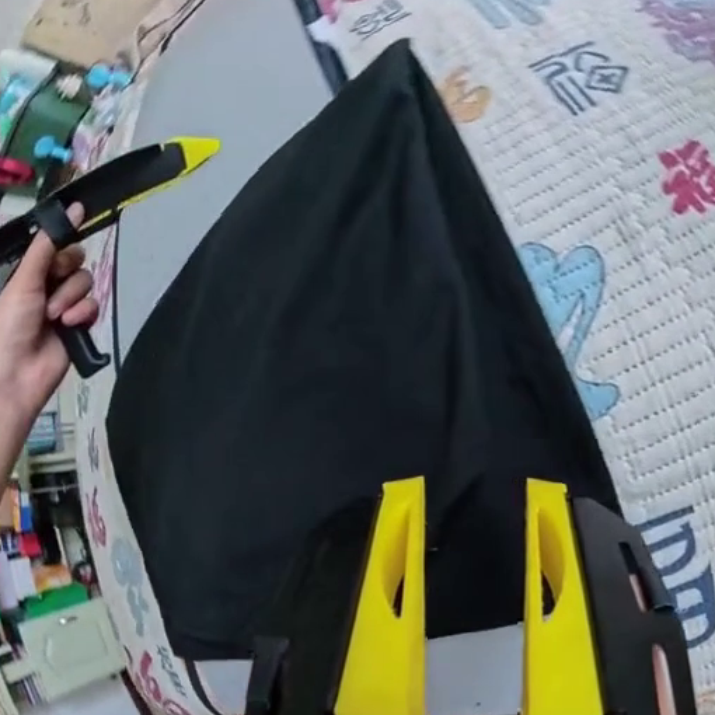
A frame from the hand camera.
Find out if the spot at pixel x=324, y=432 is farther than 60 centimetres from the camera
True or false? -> False
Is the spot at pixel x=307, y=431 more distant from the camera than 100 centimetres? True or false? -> False
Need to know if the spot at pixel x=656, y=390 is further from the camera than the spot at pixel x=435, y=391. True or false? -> False
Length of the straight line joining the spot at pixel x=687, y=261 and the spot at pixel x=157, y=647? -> The distance is about 128.0 centimetres.
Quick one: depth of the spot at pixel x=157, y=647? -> 80.8 centimetres.
